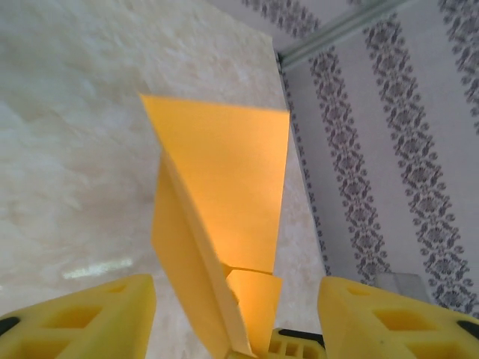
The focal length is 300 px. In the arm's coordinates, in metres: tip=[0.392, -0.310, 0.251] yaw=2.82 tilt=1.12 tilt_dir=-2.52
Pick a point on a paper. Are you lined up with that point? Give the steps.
Paper: at (220, 190)
Going straight down, the gripper lands at: (11, 290)
Gap right in the image ≈ 0.031 m
Gap up in the image ≈ 0.050 m
Image right, in the arm's axes = (cos(yaw), sin(yaw)) = (cos(2.82), sin(2.82)) = (-0.949, 0.316)
Image up, in the arm's axes = (-sin(yaw), cos(yaw)) = (-0.316, -0.949)
Move = gap right · image right + gap up · image up = 0.031 · (-0.949, 0.316) + 0.050 · (-0.316, -0.949) = (-0.045, -0.038) m
New position = tip + move = (0.392, -0.310) + (-0.045, -0.038) = (0.347, -0.348) m
Distance to move = √((-0.045)² + (-0.038)²) = 0.059 m
Lined up (within 0.02 m)? 0.059 ≥ 0.02, so no
